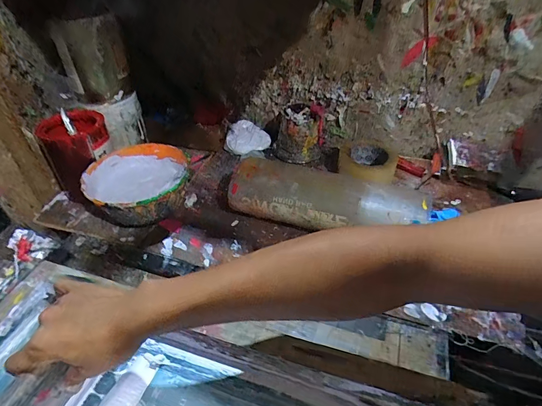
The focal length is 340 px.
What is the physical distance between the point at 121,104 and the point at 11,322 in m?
0.386

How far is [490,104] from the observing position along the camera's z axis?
64.5 centimetres

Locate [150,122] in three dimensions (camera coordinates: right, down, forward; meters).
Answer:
(-0.255, -0.170, 0.726)

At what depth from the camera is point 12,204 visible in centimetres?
68.1

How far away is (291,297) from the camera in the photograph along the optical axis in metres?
0.302

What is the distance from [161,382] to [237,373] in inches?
3.50

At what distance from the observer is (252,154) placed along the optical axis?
0.741 m

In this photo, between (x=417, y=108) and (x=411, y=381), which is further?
(x=417, y=108)

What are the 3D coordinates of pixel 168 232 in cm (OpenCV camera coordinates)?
(-17.2, 5.0, 57.9)

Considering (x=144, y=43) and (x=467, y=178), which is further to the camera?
(x=144, y=43)

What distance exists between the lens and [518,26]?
0.547 m

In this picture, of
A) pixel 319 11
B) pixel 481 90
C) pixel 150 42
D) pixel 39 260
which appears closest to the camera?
pixel 39 260

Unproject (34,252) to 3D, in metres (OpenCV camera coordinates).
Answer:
(-0.336, 0.070, 0.489)

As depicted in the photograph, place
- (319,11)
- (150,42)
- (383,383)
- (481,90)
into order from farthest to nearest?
(150,42) > (481,90) > (319,11) > (383,383)

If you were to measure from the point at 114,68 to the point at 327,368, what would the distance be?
0.570 m

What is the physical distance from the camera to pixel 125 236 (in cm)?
57.1

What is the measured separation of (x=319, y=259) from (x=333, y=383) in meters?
0.175

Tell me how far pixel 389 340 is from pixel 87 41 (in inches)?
25.09

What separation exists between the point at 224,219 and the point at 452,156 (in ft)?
1.494

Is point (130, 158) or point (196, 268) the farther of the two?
point (130, 158)

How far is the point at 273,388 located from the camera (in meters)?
0.398

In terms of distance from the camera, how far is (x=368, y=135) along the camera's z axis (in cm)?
75.3

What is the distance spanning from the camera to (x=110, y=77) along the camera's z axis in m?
0.597
